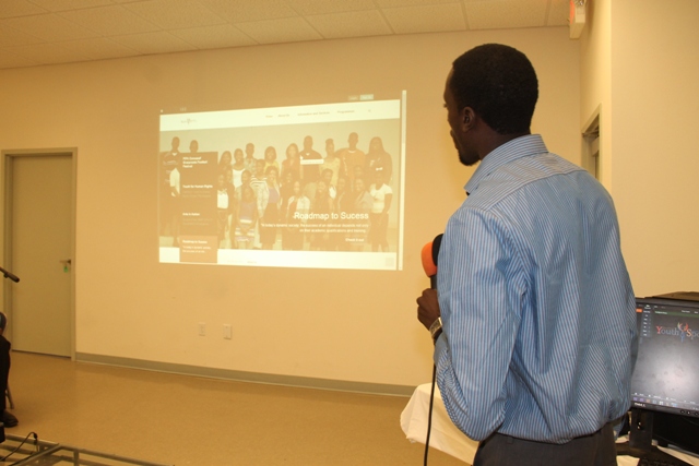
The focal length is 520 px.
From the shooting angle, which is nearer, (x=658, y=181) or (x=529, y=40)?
(x=658, y=181)

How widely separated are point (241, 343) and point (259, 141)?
177 cm

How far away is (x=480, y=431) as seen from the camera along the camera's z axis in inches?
31.7

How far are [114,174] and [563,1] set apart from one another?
409cm

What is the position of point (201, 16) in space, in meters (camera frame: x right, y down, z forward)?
(-1.11, -1.62, 3.89)

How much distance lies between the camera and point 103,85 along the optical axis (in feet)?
16.4

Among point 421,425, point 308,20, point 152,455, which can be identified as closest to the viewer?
point 421,425

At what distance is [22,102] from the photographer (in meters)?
5.31

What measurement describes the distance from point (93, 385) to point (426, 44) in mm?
3934

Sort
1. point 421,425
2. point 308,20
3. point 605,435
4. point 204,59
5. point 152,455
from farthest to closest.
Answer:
point 204,59, point 308,20, point 152,455, point 421,425, point 605,435

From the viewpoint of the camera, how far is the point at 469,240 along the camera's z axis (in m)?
0.81

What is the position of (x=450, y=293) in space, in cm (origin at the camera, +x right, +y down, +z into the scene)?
(16, 9, 82)

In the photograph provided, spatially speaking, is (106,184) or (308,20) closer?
(308,20)

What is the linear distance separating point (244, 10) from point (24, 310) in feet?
12.9

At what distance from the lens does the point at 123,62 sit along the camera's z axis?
493 cm

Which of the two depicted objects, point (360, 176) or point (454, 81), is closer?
point (454, 81)

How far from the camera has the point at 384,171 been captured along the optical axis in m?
4.19

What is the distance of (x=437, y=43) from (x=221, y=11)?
1664mm

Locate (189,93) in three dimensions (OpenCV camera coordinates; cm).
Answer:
(-145, -127, 470)

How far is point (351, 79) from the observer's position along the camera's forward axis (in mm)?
4281

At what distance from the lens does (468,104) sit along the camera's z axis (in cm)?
96

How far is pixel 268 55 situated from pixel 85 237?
2525mm

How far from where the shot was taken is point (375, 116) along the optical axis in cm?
421
